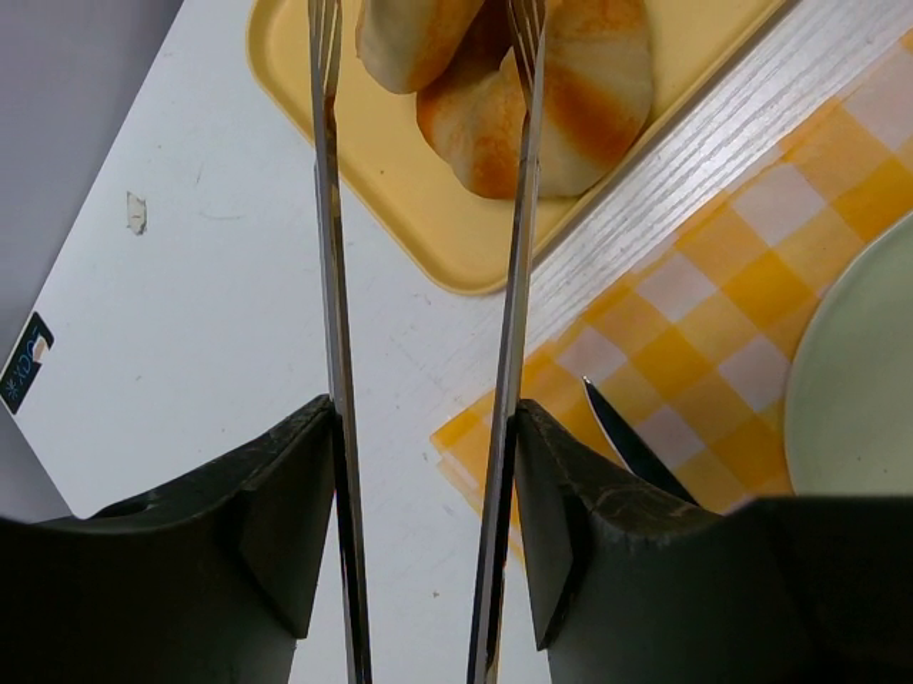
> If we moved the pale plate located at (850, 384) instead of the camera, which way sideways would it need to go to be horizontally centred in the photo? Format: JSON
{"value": "left"}
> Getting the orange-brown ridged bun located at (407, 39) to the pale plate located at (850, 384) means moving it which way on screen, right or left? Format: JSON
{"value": "right"}
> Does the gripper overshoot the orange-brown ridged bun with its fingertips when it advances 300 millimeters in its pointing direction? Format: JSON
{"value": true}
